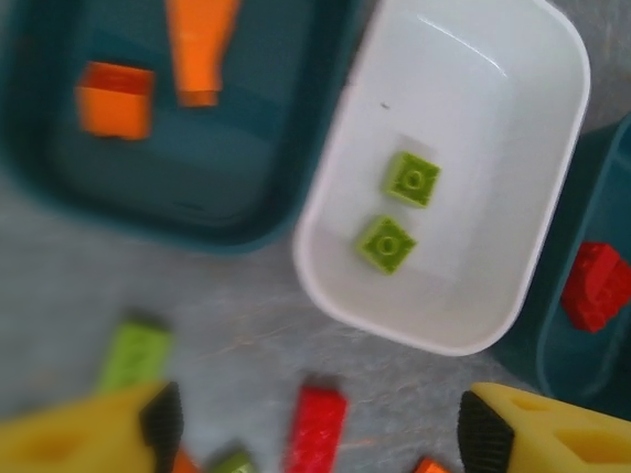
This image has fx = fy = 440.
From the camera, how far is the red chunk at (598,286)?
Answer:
approximately 350 mm
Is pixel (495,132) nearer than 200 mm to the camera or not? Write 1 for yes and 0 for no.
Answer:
0
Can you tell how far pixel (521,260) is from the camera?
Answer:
approximately 297 mm
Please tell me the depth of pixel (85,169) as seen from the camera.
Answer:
approximately 267 mm
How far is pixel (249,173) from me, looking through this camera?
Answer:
approximately 296 mm
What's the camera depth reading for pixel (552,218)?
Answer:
approximately 324 mm
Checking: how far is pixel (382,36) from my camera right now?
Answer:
approximately 318 mm
